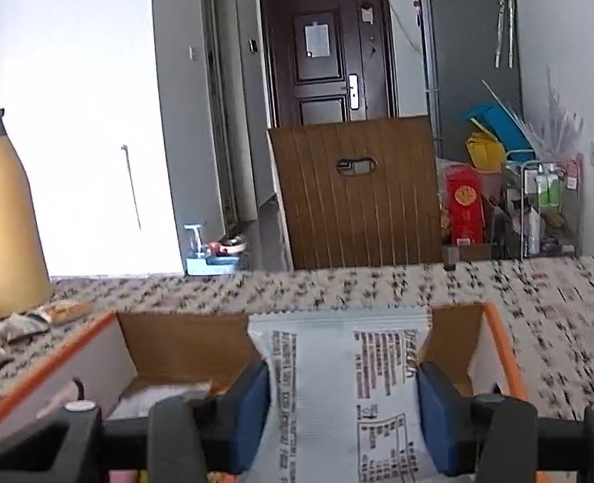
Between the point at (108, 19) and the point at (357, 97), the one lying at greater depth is the point at (357, 97).
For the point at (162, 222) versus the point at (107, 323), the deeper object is the point at (162, 222).
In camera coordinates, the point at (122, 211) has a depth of 9.7 feet.
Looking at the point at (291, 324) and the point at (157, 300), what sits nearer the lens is the point at (291, 324).
